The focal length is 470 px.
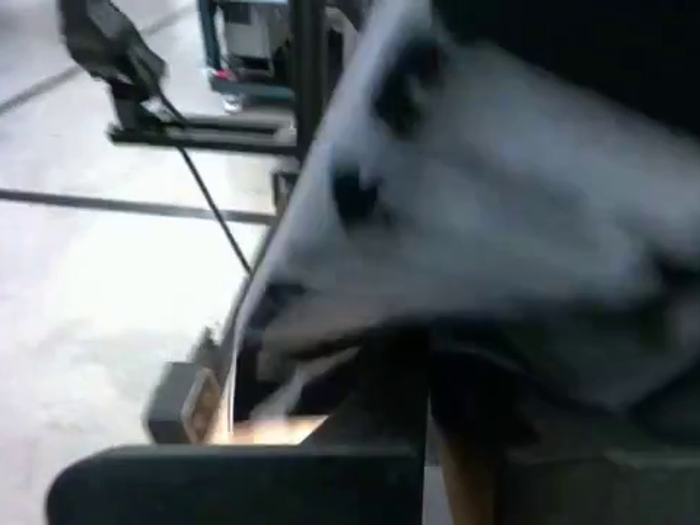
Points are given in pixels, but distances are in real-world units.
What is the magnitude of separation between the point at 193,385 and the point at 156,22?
4.200 metres

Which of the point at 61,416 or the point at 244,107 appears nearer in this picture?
the point at 61,416

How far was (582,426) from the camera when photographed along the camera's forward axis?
0.200 ft

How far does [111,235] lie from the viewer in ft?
5.564

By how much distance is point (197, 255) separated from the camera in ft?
5.296

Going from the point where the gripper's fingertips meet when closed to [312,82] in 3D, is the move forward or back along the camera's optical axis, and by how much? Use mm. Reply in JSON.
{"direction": "forward", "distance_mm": 490}

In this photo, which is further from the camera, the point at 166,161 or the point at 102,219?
the point at 166,161

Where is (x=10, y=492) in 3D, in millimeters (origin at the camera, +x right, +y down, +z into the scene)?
(-683, 465, 994)

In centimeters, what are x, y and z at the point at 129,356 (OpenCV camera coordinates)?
(-57.7, 24.7, 127.5)

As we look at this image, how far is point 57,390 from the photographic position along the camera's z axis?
1.191 m

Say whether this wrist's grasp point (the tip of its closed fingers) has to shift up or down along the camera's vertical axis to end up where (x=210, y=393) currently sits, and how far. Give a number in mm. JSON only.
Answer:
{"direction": "down", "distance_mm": 68}

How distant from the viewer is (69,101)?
258.8cm

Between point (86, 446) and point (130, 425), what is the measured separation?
92mm

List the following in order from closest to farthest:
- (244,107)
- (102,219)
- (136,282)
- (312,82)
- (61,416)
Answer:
(312,82), (61,416), (136,282), (102,219), (244,107)

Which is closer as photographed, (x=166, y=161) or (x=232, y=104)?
(x=166, y=161)

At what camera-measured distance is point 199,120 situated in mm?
706

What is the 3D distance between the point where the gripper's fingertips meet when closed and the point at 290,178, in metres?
0.533

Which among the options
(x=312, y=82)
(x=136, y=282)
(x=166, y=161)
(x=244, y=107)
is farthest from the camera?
(x=244, y=107)

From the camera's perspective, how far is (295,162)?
0.641 m

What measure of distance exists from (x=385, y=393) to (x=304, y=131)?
1.986 feet

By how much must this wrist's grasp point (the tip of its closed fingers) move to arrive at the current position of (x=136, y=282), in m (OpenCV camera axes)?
(-0.678, 0.042, 1.402)

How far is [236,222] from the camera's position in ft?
5.861

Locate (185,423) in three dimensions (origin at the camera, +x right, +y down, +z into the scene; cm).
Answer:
(-9.8, 9.7, 29.1)

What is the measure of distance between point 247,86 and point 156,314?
1479 millimetres

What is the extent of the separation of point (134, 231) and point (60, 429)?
0.787 m

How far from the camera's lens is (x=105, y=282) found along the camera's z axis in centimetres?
150.6

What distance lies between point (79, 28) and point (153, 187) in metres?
1.452
